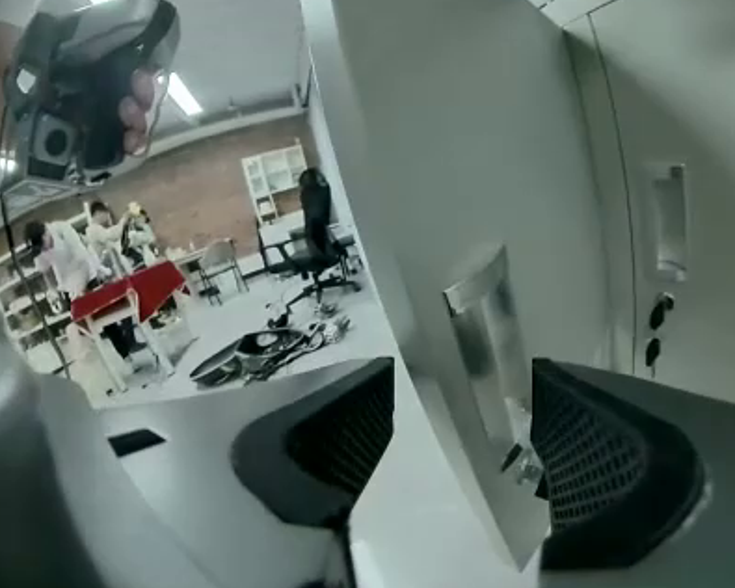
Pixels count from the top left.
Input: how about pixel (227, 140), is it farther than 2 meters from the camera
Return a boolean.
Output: true
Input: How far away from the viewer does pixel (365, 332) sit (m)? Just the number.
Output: 1.92
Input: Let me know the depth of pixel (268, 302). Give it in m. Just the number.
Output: 3.11
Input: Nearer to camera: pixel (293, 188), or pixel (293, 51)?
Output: pixel (293, 51)
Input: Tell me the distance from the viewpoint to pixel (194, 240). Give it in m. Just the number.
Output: 4.48
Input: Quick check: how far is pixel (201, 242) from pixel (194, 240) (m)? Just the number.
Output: 0.13
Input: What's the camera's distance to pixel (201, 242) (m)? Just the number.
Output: 4.52
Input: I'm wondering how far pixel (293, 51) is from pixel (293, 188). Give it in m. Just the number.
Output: 2.15
